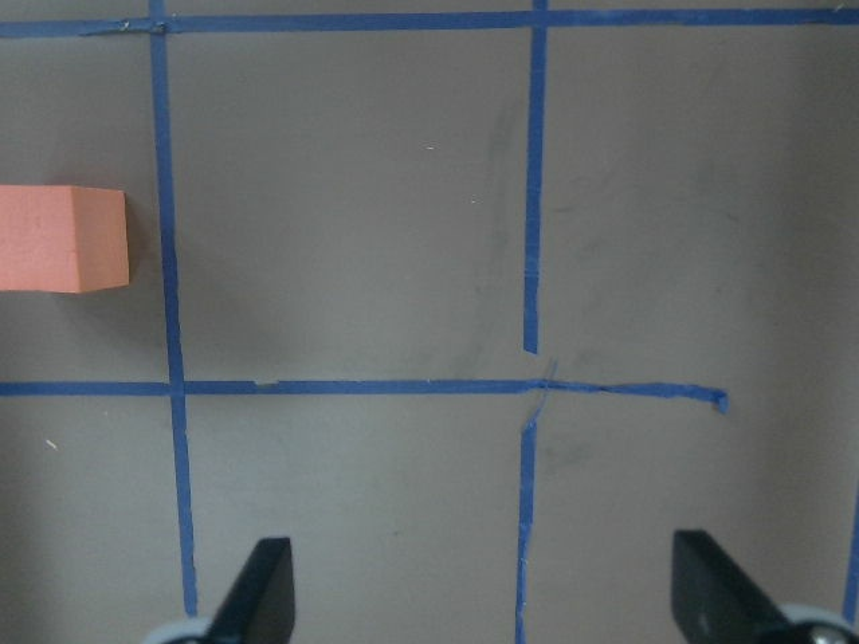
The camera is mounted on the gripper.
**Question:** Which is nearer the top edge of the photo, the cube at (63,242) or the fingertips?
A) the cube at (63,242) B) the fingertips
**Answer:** A

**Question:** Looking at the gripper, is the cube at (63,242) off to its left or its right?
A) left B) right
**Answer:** A

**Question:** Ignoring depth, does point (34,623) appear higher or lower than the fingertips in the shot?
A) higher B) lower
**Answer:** B

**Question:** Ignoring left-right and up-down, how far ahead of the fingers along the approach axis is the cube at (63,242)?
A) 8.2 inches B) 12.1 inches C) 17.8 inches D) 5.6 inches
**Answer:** A

